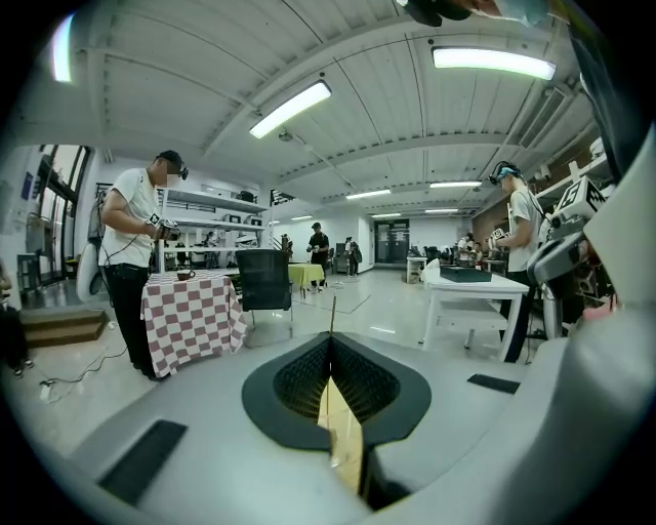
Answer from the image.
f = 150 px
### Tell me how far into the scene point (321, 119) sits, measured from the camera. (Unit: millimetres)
1890 millimetres

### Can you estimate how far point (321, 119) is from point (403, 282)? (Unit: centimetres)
473.5 centimetres

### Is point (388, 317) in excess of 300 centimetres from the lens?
nope

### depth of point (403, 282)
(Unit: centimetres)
467.3 centimetres

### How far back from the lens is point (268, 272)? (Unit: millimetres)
1390 millimetres

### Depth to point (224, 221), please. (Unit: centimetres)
228.9 centimetres

